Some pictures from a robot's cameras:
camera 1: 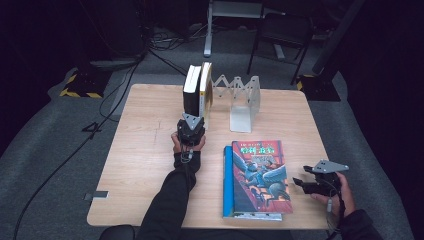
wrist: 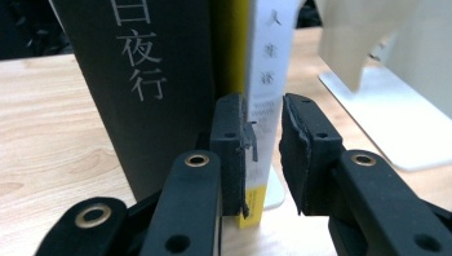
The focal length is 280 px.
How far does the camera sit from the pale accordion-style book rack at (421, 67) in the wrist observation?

25.3 cm.

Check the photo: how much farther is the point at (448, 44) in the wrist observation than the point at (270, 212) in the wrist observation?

5.0 cm.

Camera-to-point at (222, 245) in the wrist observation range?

15.9 cm.

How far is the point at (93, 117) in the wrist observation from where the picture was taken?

24.4 cm.

